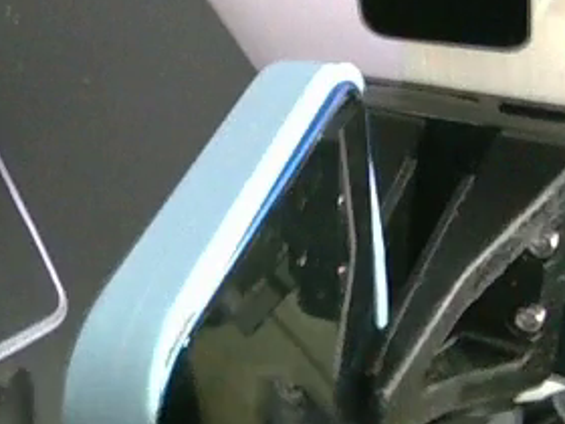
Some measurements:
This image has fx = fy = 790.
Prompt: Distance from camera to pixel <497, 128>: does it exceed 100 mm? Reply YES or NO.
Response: YES

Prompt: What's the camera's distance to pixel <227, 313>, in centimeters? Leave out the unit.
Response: 9.6

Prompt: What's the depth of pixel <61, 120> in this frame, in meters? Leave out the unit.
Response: 0.461

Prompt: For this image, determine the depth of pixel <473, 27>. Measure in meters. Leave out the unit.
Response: 0.197

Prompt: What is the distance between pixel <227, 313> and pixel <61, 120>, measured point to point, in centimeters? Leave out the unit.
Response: 39.2

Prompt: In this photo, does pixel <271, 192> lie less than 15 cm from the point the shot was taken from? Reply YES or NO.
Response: YES

